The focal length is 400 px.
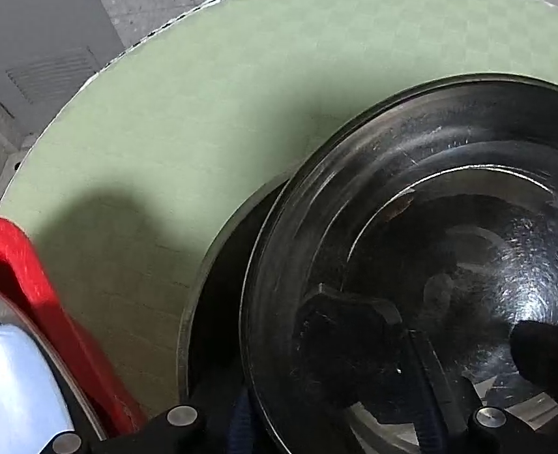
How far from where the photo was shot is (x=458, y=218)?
0.138m

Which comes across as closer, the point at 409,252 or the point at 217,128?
the point at 409,252

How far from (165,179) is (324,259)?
13.0 centimetres

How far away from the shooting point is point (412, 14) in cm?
23.6

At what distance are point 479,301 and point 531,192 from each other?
0.045m

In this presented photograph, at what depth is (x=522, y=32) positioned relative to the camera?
0.728ft

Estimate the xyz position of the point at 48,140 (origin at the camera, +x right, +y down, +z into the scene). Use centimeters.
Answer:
(-15.7, -5.8, 24.6)

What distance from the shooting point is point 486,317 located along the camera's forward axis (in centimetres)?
13.3

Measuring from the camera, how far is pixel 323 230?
0.134m

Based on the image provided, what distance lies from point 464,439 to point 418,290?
0.070m

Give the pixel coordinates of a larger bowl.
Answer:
(227, 277)

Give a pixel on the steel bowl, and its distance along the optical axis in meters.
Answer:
(462, 290), 0.135 meters

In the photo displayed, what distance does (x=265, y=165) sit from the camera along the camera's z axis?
224 mm

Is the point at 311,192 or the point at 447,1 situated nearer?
the point at 311,192

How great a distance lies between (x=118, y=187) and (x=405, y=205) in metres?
0.168

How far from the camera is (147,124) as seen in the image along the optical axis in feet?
0.789

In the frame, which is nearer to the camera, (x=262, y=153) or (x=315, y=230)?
(x=315, y=230)

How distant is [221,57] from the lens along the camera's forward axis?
9.69 inches

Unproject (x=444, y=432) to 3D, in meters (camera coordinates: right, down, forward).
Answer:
(0.034, 0.044, 0.076)
